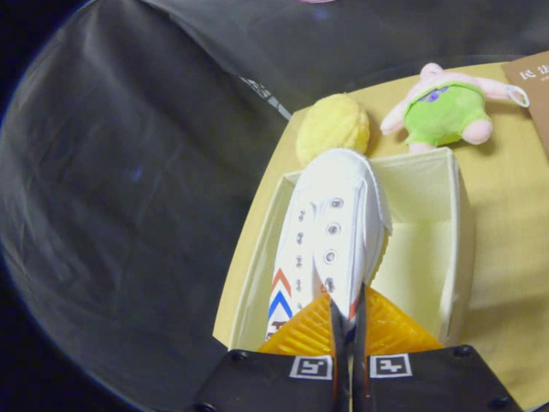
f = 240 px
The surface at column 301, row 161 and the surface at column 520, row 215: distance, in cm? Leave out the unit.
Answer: 41
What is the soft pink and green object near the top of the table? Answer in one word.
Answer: Toy
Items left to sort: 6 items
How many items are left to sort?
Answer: 6 items
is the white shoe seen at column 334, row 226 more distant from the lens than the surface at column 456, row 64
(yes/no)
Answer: no
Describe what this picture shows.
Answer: A gripper with orange fingers holds a white sneaker over an open cream-coloured box on a wooden table, with a yellow fuzzy ball and a pink and green plush toy nearby.
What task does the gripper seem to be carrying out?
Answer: It seems to be moving a shoe into or out of an open box.
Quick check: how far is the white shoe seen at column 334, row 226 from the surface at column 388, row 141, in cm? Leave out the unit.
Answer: 38
